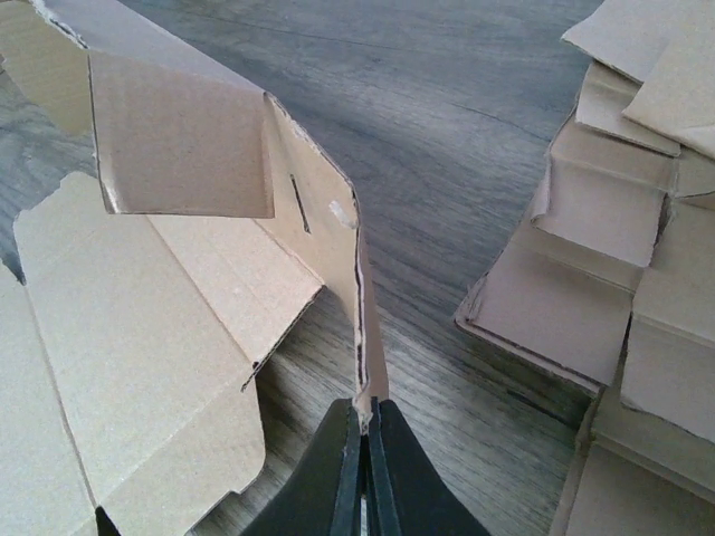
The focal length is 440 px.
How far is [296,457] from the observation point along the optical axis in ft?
0.63

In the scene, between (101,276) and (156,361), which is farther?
(101,276)

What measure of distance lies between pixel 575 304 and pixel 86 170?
0.35m

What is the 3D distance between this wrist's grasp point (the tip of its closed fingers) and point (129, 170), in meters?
0.08

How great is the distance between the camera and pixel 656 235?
0.614 feet

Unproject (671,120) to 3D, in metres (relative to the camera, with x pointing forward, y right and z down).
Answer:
(0.181, 0.133, -0.062)

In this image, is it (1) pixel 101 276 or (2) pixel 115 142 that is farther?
(1) pixel 101 276

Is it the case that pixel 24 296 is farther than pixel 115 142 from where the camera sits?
Yes

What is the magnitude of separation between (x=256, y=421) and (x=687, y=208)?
0.21 meters

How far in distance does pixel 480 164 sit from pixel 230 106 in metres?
0.16

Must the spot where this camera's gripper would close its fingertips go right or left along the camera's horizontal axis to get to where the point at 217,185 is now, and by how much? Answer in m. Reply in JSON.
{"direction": "left", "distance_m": 0.040}

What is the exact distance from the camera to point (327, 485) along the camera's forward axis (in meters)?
0.06

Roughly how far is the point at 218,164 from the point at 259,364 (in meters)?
0.12

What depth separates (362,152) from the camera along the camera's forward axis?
0.27 m

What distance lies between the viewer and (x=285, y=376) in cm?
21.1

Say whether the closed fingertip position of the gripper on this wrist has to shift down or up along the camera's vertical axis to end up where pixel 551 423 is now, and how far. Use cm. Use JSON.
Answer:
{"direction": "down", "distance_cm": 2.8}

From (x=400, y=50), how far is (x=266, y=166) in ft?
0.75

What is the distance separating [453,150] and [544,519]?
0.19 metres

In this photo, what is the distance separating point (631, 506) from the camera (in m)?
0.14

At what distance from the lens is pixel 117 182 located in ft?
0.35

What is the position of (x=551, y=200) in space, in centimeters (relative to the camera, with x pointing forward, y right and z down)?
(19.1, 8.6, -3.0)

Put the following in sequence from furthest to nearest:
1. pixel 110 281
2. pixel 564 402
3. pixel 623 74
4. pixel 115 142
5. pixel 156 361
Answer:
pixel 110 281, pixel 156 361, pixel 623 74, pixel 564 402, pixel 115 142

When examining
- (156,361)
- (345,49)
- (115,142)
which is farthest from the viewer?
(345,49)

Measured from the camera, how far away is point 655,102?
182 mm

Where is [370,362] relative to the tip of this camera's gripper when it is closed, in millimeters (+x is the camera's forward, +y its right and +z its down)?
(1, 2, -14)

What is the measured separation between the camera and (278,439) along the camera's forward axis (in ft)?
0.65

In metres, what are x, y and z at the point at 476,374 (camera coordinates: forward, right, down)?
(0.190, 0.053, 0.047)
